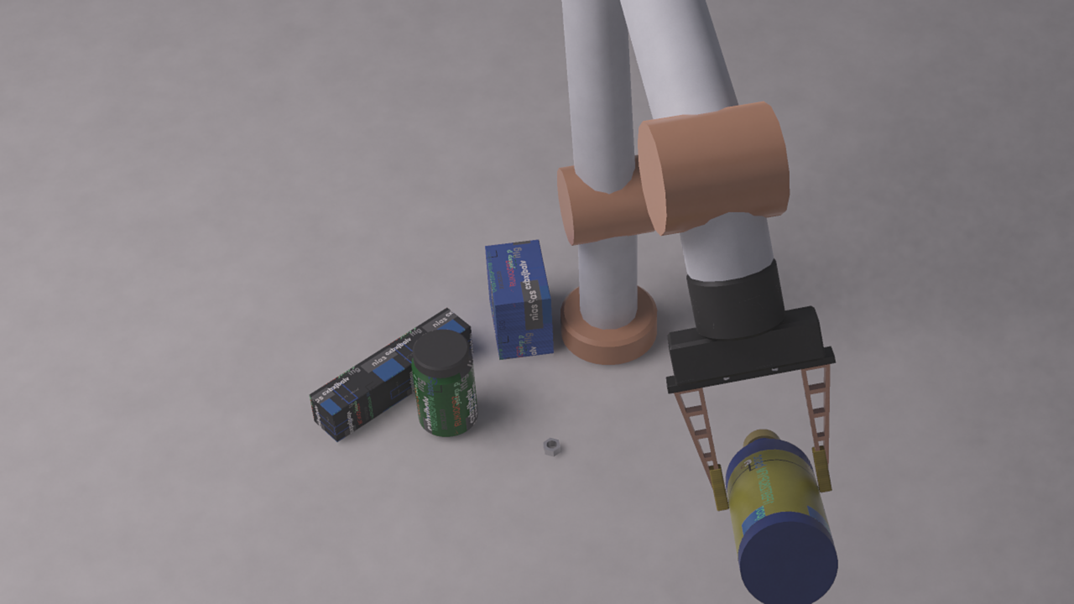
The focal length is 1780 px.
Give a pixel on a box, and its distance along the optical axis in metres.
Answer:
(376,381), 1.802 metres

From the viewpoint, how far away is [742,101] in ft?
7.112

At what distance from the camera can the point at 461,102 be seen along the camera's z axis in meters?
2.188

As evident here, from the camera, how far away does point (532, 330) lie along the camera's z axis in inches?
72.81

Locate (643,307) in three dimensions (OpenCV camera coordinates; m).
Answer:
(0.112, 0.006, 1.872)

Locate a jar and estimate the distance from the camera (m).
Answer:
[444, 382], 1.739 m

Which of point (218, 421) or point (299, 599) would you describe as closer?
point (299, 599)

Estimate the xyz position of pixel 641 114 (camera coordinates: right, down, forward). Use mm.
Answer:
(126, -227, 2157)

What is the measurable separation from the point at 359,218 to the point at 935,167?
667mm

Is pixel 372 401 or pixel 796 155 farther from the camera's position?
pixel 796 155

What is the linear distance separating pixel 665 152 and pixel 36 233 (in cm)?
110.4

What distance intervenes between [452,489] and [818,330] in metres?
0.622

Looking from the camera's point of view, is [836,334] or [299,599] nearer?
[299,599]

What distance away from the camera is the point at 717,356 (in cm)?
122.8

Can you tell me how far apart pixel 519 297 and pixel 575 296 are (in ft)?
0.287

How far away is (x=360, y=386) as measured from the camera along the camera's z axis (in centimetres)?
179.8

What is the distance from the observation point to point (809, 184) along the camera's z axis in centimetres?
205.4

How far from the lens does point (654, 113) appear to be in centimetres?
122.3

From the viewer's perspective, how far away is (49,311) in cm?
195.4
